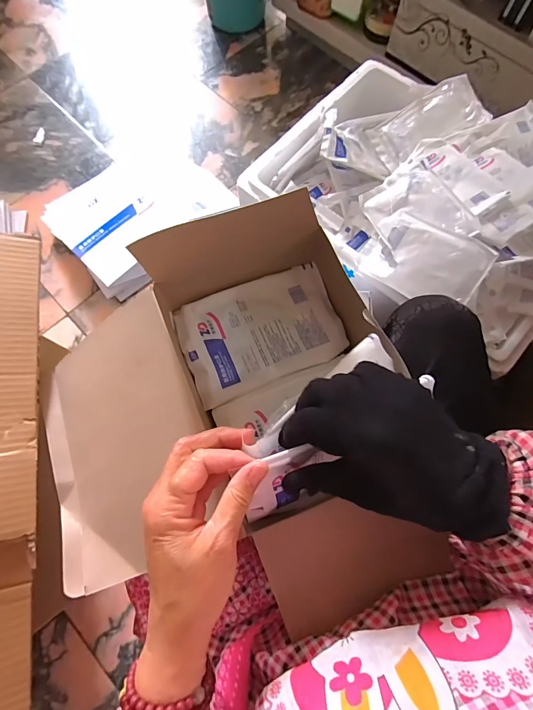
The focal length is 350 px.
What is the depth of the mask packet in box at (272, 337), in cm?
42.9
